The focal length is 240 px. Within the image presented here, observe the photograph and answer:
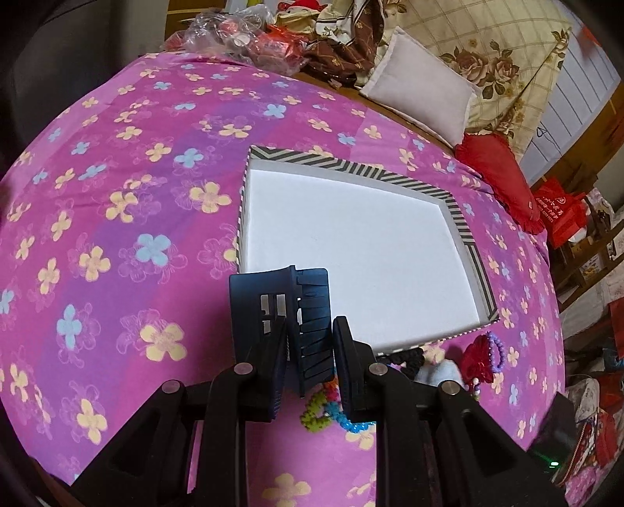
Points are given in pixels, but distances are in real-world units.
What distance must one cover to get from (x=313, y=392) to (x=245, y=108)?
0.429 meters

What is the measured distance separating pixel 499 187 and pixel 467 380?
632 mm

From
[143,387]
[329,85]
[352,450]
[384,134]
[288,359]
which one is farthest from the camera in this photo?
[329,85]

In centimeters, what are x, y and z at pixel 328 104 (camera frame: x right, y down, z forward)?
(3.4, -33.9, 43.7)

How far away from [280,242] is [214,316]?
0.097 m

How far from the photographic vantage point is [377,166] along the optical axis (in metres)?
0.364

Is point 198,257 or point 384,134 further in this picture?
point 384,134

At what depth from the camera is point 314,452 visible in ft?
0.517

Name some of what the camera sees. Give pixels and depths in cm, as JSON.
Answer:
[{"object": "red cushion", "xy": [499, 175], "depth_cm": 54.7}]

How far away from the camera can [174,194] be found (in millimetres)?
228

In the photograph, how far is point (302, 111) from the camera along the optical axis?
38.6cm

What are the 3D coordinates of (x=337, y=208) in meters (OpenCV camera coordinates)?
(0.031, -0.064, 0.285)

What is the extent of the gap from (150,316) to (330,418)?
17.7 centimetres

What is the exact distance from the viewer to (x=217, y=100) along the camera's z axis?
337mm

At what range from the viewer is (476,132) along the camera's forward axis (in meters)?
0.700

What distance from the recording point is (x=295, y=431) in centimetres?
16.4

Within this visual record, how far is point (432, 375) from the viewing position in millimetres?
192

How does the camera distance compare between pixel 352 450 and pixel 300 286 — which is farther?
pixel 352 450
